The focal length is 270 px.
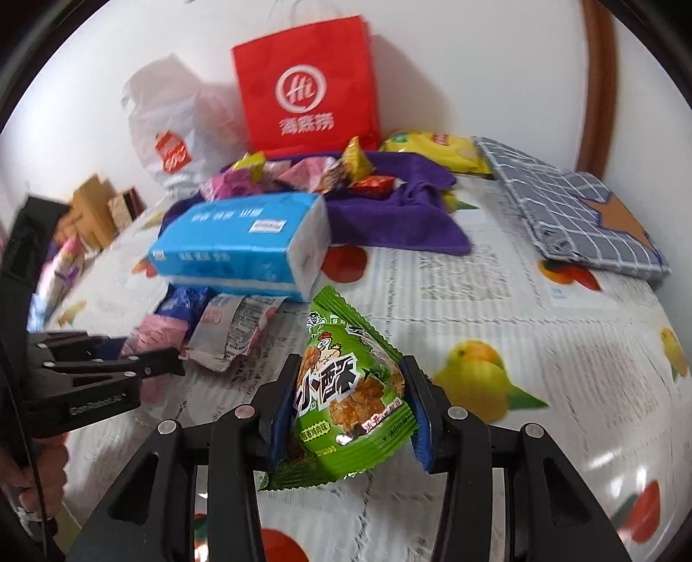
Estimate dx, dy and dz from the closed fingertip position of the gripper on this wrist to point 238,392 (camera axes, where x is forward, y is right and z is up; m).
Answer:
(0.020, -0.073, -0.025)

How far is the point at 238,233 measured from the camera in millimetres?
179

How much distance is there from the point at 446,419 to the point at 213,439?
0.070 m

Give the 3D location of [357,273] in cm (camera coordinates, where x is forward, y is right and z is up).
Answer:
(22.3, 0.5, 1.8)

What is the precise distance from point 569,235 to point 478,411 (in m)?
0.206

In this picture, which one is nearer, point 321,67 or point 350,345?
point 350,345

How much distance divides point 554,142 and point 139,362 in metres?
0.704

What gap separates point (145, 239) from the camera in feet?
1.108

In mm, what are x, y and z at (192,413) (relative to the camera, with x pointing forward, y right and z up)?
(135, -101, -76)

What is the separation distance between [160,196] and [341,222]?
0.754m

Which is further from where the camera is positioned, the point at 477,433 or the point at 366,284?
the point at 366,284

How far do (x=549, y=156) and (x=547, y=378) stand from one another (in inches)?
20.67

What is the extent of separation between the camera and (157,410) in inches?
5.29

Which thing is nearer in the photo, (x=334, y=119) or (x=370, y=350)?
(x=370, y=350)

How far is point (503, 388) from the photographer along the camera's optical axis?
136 millimetres

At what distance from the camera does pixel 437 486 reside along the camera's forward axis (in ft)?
0.326

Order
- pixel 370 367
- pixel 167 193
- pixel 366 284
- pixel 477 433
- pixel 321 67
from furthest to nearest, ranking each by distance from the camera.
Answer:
pixel 167 193
pixel 321 67
pixel 366 284
pixel 370 367
pixel 477 433

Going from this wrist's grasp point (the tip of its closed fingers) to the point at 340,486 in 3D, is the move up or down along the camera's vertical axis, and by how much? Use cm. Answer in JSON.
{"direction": "down", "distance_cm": 5.7}

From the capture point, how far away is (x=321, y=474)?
0.231ft

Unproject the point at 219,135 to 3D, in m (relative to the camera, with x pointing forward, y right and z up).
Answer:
(0.386, -0.246, 0.296)

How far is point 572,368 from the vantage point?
13.3cm

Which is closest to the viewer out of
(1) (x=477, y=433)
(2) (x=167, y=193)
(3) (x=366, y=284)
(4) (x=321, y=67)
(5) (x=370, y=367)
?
(1) (x=477, y=433)

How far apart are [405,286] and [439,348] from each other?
62mm

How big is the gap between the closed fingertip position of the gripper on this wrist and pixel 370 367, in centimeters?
4.4

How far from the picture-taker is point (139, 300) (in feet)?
0.751

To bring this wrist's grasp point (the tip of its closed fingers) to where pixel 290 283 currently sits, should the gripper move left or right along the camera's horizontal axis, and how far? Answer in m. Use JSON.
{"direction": "left", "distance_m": 0.044}

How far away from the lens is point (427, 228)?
8.93 inches
